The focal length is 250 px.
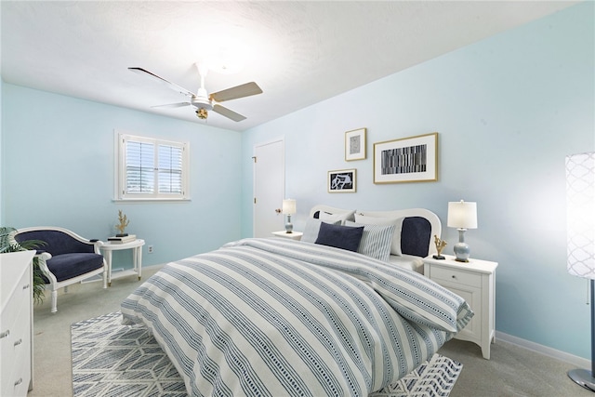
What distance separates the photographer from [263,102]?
3.74m

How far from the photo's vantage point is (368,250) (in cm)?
246

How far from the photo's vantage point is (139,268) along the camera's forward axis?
3.66 metres

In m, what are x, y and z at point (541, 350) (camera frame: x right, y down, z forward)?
(1.96, 1.22, 2.02)

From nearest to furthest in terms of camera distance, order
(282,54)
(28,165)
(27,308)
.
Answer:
1. (27,308)
2. (282,54)
3. (28,165)

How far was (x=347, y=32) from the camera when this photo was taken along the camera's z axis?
7.07 feet

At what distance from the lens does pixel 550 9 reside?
76.7 inches

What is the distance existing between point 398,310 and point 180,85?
3340 millimetres

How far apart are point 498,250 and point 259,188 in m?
3.73

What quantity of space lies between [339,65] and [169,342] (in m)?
2.87

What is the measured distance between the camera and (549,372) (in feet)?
5.88

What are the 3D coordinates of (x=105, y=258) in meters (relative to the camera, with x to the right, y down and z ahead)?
(-2.73, 0.86, 3.60)

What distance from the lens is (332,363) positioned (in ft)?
3.36

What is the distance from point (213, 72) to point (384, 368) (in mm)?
3073

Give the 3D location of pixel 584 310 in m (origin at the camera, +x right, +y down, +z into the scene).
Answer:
(2.13, 0.84, 1.87)

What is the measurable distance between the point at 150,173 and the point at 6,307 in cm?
350

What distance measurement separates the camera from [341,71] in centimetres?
284

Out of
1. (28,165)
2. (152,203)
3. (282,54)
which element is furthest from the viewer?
(152,203)

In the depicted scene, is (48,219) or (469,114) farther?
(48,219)

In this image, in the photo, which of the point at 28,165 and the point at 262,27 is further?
the point at 28,165

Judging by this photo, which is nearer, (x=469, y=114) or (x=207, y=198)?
(x=469, y=114)

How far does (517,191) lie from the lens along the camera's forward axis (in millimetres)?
2160

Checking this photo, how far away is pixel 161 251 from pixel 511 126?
4.99 meters
